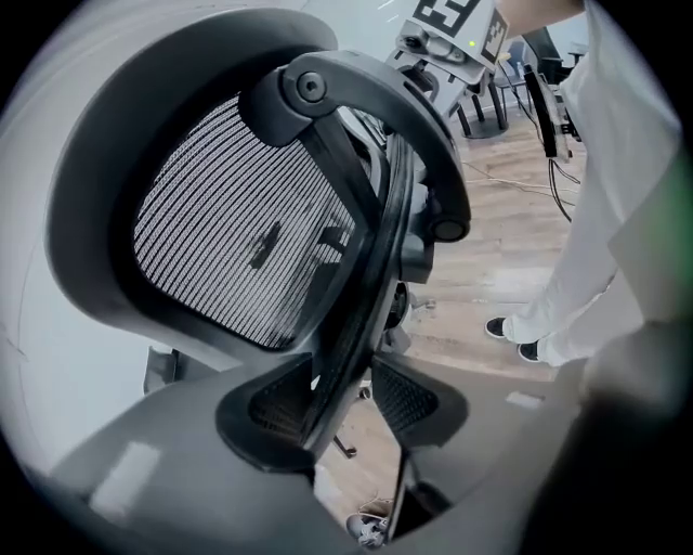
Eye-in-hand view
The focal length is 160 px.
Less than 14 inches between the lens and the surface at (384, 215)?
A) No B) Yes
B
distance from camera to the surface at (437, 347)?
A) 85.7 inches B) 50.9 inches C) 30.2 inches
C
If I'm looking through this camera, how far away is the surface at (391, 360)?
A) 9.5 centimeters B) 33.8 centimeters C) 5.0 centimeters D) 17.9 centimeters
A
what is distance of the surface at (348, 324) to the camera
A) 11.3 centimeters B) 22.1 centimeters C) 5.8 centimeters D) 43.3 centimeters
A
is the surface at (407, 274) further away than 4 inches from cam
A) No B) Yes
B
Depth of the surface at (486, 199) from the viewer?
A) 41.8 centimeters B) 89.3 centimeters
B
